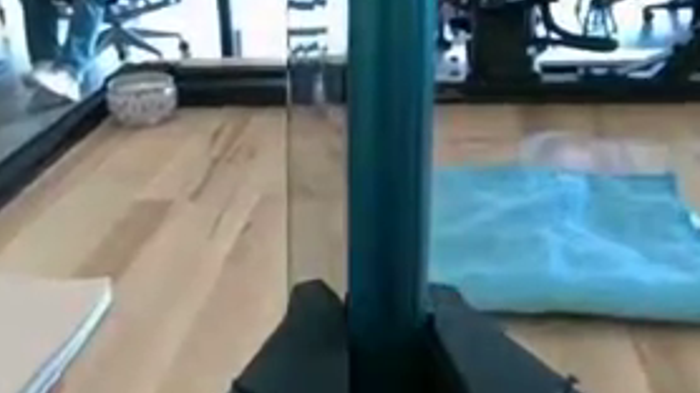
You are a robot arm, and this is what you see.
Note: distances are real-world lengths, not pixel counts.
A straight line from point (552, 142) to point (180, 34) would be 3.159 metres long.
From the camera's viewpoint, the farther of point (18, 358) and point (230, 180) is point (230, 180).
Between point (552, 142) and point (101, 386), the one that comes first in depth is point (101, 386).
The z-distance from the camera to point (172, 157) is 0.647 metres.
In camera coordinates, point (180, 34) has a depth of 3.595 metres.
